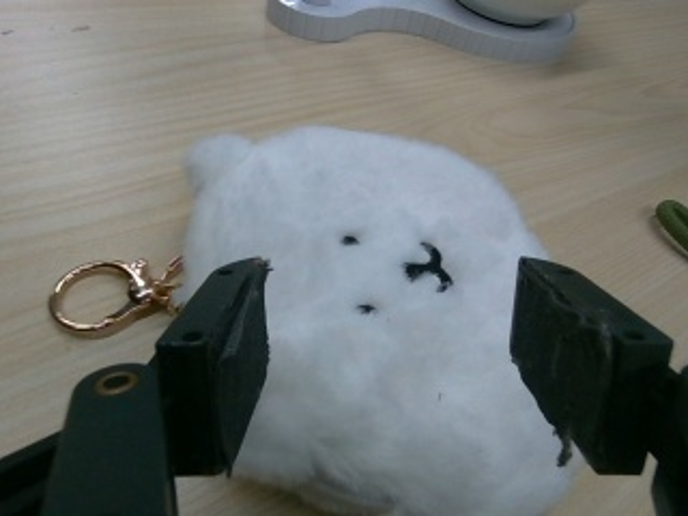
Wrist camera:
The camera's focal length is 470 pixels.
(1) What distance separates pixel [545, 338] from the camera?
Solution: About 8.8 cm.
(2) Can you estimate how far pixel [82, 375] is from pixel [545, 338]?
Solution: About 12.5 cm.
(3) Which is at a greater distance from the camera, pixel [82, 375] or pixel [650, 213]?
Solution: Pixel [650, 213].
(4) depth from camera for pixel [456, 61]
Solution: About 29.4 cm.
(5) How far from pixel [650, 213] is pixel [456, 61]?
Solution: About 14.6 cm.
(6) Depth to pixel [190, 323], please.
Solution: About 7.4 cm.
